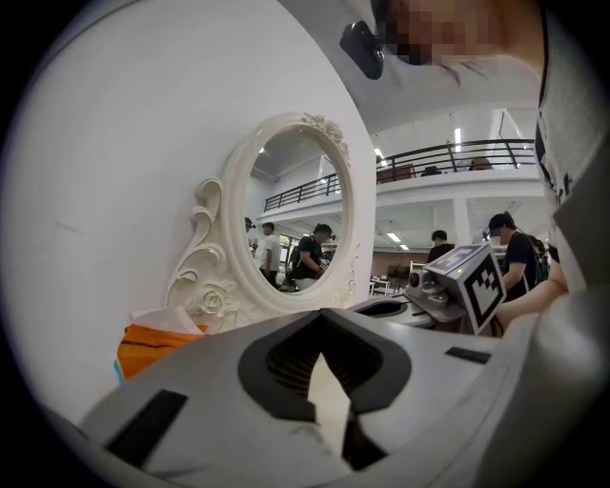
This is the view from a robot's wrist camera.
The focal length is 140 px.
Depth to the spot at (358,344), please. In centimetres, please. Approximately 6.7 centimetres.
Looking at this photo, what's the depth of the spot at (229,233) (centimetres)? Looks like 25.2 centimetres.
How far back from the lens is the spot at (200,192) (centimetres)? Looks like 22.1 centimetres.
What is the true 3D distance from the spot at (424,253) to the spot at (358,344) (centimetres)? My estimate is 595.2 centimetres.
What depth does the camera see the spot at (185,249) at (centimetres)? Roughly 22.1 centimetres from the viewpoint.
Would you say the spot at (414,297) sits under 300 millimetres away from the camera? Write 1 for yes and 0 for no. 1
